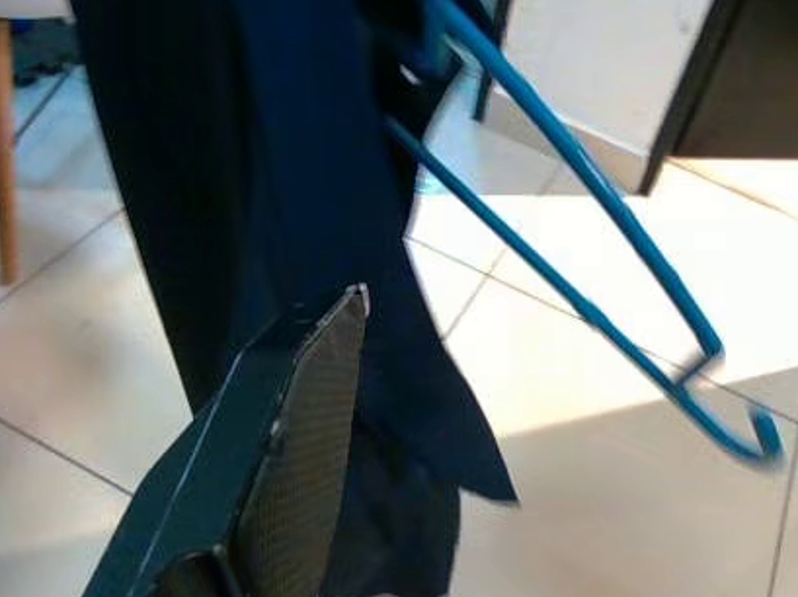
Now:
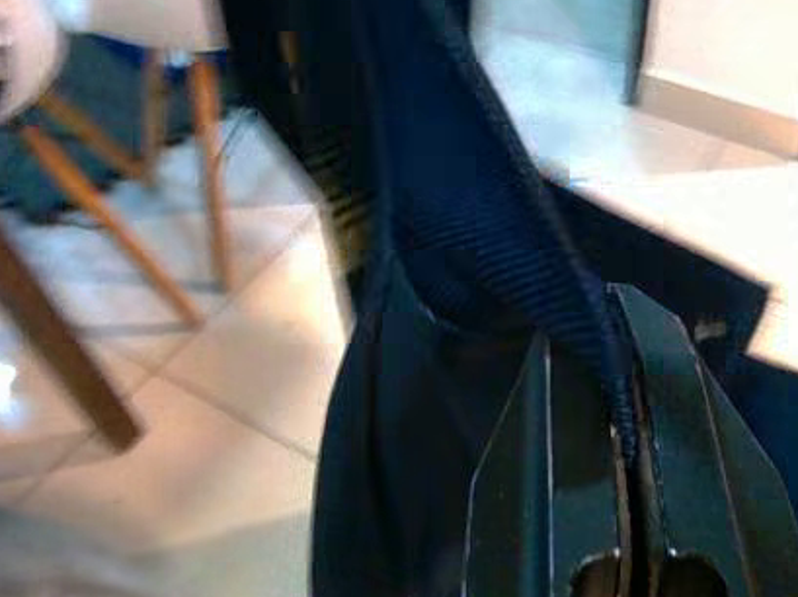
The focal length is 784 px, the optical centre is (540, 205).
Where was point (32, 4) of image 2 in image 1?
out of view
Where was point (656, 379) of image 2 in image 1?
on the gripper
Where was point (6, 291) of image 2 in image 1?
out of view
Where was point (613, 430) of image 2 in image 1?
on the gripper
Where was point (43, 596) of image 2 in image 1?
out of view
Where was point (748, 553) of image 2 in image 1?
on the gripper
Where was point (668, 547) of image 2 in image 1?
on the gripper
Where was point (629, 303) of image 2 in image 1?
on the gripper
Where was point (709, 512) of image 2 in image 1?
on the gripper
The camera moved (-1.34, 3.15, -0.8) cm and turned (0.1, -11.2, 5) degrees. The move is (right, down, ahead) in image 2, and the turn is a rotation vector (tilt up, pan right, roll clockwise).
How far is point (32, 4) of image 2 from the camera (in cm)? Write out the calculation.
Same point in image 1: out of view, so can't triangulate
Estimated depth ≈ 88.4 cm
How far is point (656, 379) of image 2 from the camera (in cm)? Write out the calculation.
Same point in image 1: it moves with the camera, so can't triangulate
Estimated depth ≈ 7.9 cm
